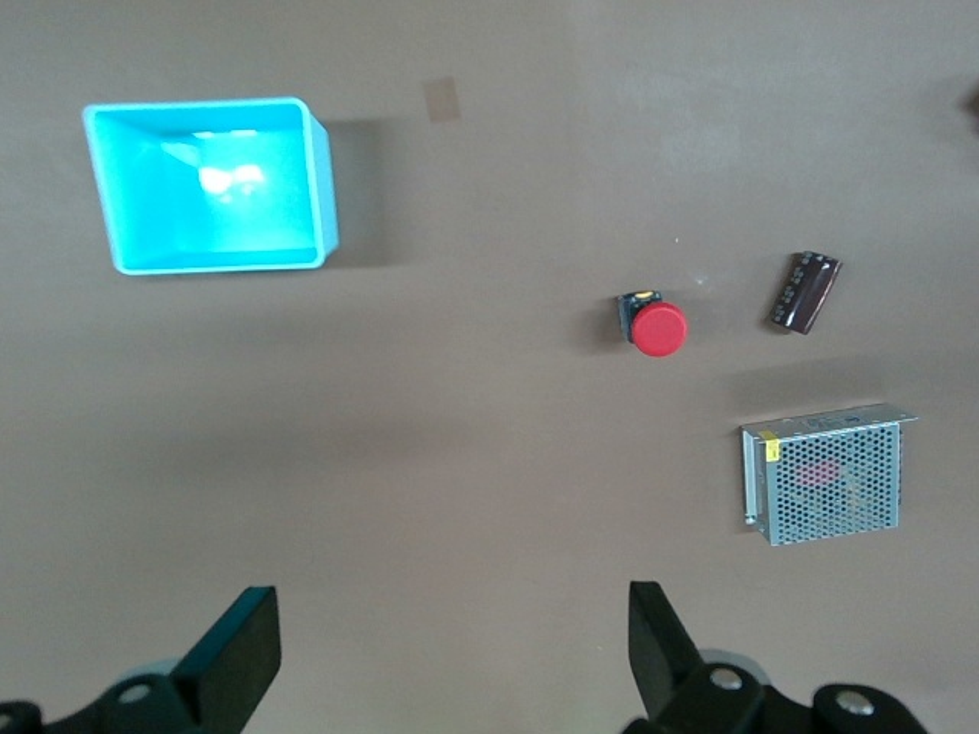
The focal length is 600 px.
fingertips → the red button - 11.7 in.
